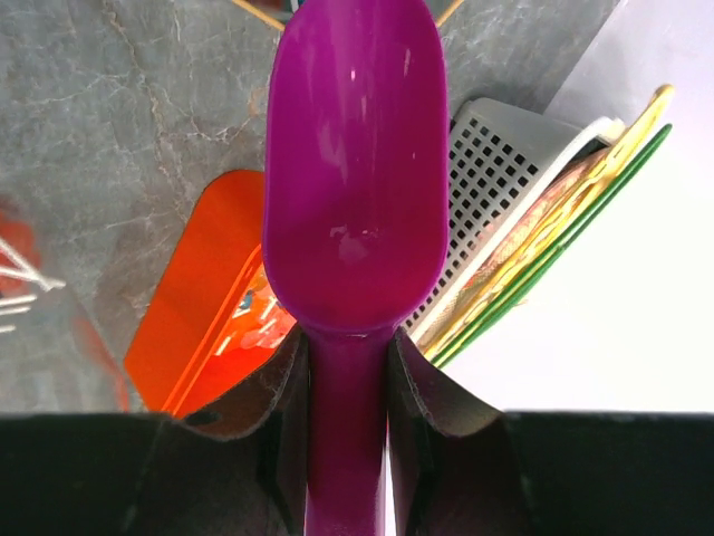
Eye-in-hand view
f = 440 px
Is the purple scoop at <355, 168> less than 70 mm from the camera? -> no
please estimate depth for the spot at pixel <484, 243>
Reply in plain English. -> About 333 mm.
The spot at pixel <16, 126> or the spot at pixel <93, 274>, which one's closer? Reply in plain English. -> Pretty sure it's the spot at pixel <16, 126>.
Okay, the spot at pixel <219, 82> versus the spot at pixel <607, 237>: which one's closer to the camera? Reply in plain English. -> the spot at pixel <219, 82>
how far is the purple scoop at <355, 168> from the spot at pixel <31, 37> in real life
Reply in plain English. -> About 122 mm.
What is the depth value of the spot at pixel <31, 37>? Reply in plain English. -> Looks like 145 mm.
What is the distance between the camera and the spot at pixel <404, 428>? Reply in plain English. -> About 82 mm.
